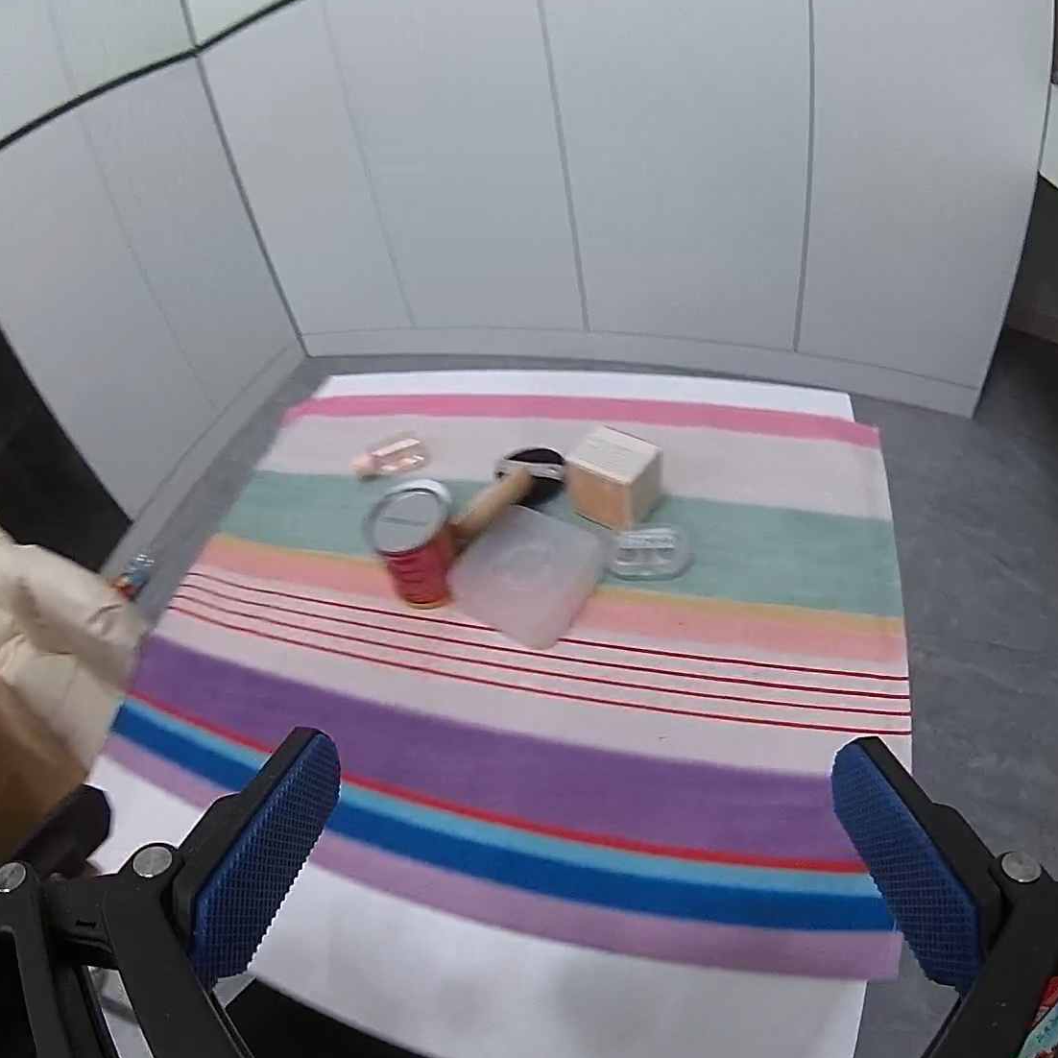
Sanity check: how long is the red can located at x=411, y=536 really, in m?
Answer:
around 0.081 meters
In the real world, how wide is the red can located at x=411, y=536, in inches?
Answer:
2.0 inches
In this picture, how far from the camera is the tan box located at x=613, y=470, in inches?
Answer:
Its depth is about 14.6 inches.
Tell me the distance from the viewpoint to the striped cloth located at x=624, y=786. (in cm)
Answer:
Maybe 29.8 centimeters.
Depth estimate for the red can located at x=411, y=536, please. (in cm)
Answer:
It's 34.8 centimeters away.
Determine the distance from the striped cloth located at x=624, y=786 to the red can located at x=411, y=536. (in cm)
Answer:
About 19.1 centimeters, straight-line.
